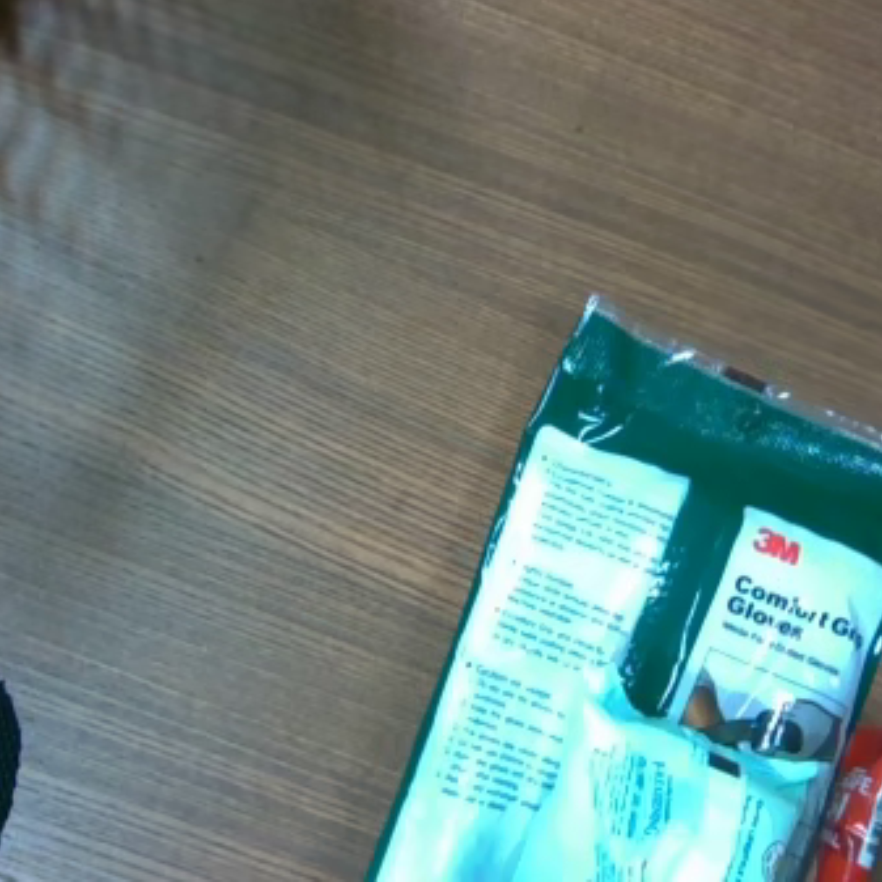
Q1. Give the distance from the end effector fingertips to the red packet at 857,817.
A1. 20.8 centimetres

